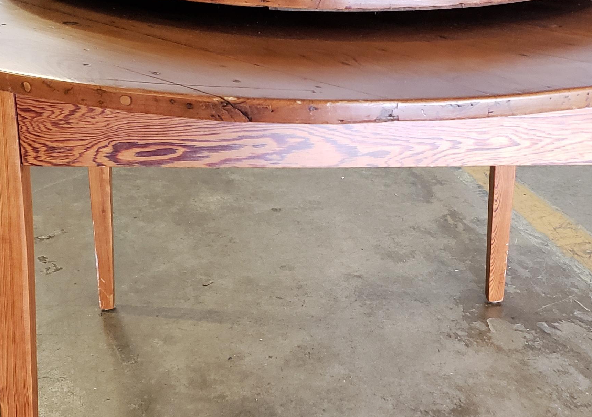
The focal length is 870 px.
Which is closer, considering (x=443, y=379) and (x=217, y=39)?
(x=217, y=39)

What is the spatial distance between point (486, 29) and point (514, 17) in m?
0.10

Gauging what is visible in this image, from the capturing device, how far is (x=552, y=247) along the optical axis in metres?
2.61

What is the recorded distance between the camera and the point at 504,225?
2.18m

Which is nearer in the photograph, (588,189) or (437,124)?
(437,124)

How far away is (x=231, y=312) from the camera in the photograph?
225cm

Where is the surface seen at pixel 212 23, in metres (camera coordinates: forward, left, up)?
(1.28, 0.12, 0.27)

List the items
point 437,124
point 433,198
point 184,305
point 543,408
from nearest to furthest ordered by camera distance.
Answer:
1. point 437,124
2. point 543,408
3. point 184,305
4. point 433,198

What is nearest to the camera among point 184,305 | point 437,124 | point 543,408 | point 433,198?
point 437,124

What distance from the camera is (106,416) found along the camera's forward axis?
1.87m

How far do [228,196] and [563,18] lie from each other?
1.73 meters

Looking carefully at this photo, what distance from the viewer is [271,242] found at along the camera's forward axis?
2611mm

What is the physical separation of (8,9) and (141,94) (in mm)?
440

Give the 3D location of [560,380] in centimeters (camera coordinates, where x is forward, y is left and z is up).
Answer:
(200, -62, -40)

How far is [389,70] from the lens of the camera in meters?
1.06

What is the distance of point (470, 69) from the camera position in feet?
3.50

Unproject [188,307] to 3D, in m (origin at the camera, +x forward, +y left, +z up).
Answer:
(2.28, 0.28, -0.26)

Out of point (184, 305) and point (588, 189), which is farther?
point (588, 189)

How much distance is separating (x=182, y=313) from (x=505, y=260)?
847 millimetres

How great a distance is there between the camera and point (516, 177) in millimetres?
3260

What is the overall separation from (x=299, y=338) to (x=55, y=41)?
1.19 meters

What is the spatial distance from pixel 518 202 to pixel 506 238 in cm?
74

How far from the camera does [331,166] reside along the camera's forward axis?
3.52 feet
